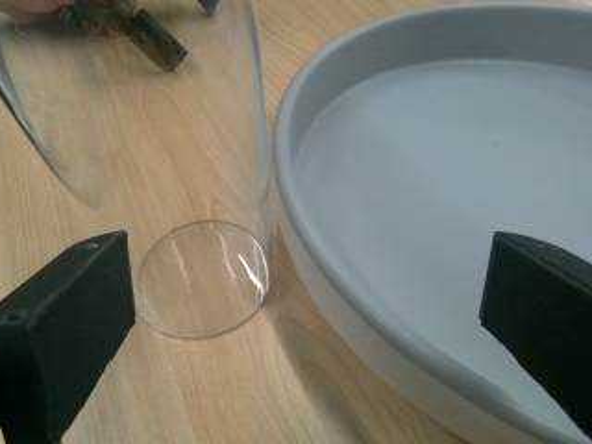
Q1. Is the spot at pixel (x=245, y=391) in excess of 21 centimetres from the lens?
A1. no

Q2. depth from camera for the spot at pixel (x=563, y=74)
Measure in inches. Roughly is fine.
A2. Roughly 10 inches from the viewpoint.

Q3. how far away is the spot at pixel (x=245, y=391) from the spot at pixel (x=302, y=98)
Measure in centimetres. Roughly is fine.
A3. Close to 13 centimetres.

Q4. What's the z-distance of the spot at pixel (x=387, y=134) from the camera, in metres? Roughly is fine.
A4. The camera is 0.22 metres from the spot at pixel (x=387, y=134).

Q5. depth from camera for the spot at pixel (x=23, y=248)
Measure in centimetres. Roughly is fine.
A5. Maybe 19 centimetres.

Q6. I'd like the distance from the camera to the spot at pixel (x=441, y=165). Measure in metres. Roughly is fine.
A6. The depth is 0.20 metres.

